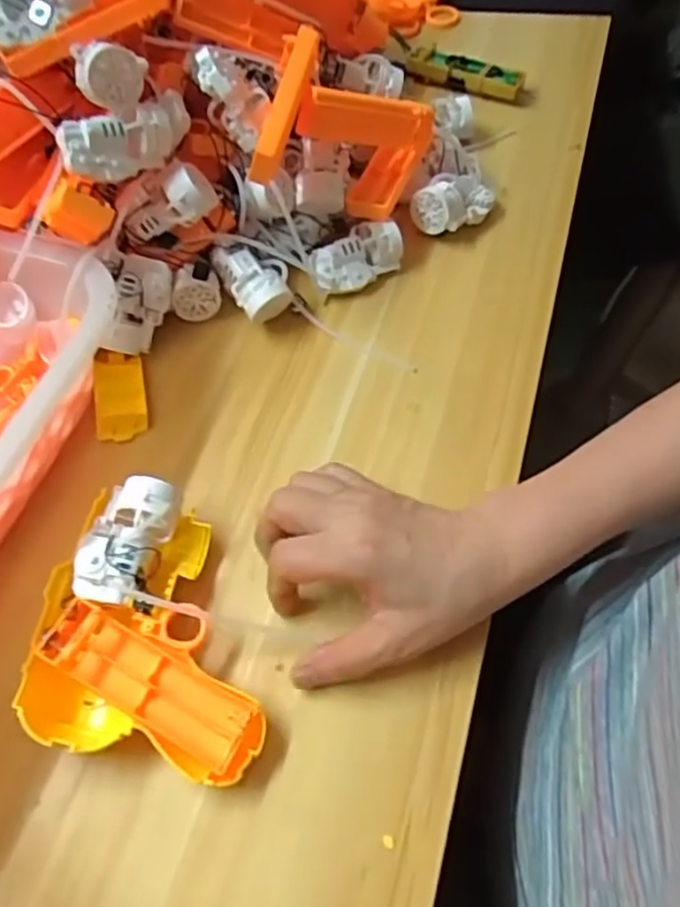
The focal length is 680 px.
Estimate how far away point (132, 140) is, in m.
0.418
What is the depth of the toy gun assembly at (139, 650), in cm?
35.7
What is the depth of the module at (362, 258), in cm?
50.3
